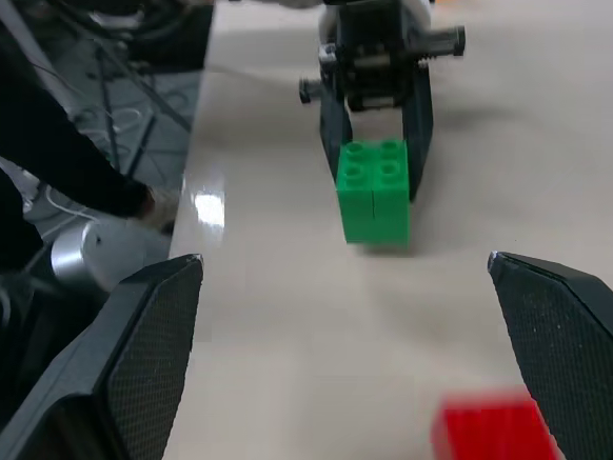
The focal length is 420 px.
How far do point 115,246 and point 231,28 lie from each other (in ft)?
0.764

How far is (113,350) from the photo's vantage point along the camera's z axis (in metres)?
0.060

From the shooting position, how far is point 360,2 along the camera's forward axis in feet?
0.698

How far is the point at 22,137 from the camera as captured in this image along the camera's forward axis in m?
0.837

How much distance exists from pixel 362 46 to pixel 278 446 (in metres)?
0.194

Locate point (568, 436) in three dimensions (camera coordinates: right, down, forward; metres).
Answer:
(0.045, 0.036, 0.072)

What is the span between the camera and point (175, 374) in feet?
0.257

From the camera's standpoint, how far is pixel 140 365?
0.212 ft

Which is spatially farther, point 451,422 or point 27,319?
point 27,319

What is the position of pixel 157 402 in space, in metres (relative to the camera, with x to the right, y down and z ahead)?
(-0.025, 0.029, 0.070)

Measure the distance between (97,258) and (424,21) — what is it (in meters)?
0.325

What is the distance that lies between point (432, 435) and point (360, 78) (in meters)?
0.178

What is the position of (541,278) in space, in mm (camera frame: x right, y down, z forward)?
(46, 9, 81)

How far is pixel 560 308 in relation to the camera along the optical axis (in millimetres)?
74

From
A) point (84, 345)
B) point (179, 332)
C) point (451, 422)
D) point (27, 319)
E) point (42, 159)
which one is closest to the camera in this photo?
point (84, 345)

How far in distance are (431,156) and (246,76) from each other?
17.2 centimetres

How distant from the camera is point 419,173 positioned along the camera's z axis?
213mm

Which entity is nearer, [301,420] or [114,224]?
[301,420]

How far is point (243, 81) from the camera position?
1.090 ft

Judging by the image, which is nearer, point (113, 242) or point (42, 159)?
point (113, 242)

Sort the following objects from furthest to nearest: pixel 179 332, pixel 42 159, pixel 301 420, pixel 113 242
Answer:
1. pixel 42 159
2. pixel 113 242
3. pixel 301 420
4. pixel 179 332

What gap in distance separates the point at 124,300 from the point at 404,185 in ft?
0.441

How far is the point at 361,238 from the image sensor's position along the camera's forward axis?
0.203 metres
